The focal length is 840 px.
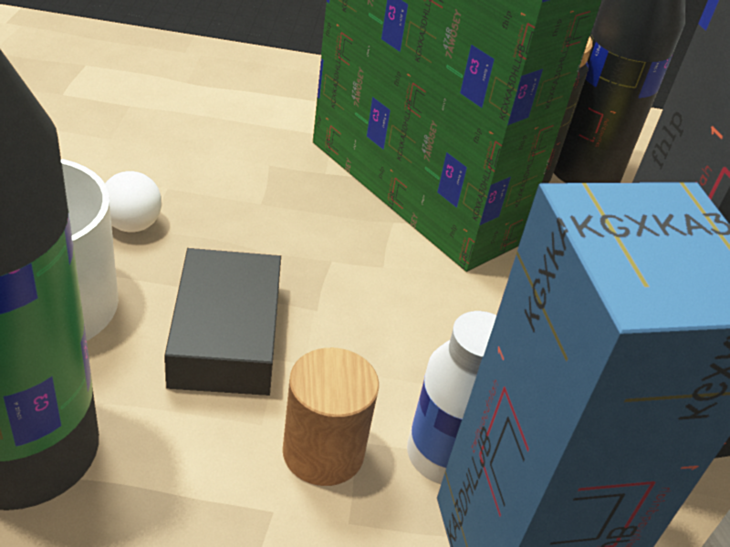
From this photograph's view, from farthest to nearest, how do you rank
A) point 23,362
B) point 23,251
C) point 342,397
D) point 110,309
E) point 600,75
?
point 600,75
point 110,309
point 342,397
point 23,362
point 23,251

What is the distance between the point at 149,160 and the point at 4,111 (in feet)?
1.118

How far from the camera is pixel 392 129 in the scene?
0.586m

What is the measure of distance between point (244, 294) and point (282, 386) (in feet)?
0.190

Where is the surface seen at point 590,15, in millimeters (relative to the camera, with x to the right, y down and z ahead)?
(130, -149, 486)

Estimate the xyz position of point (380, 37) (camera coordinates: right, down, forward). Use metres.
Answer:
(0.011, -0.157, 0.561)

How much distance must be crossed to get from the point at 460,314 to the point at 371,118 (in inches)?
6.17

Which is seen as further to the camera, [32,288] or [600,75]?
[600,75]

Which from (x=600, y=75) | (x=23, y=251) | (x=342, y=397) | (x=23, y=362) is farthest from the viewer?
(x=600, y=75)

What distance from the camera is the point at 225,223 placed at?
58.5 centimetres

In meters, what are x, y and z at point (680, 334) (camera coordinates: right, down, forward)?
(0.096, 0.019, 0.258)

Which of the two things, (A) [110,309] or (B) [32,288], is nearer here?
(B) [32,288]

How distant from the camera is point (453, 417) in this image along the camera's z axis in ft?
1.353

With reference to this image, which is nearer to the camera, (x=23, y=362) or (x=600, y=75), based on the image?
(x=23, y=362)

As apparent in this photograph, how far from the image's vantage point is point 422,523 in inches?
16.93

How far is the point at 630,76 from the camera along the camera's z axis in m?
0.603

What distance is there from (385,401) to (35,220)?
23.9cm

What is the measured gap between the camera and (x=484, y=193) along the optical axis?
1.759 feet

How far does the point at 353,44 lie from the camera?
586 mm

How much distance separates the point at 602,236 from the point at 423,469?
0.677ft

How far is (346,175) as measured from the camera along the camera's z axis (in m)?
0.646

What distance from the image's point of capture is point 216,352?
1.506ft

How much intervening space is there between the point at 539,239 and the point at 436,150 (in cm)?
26.1
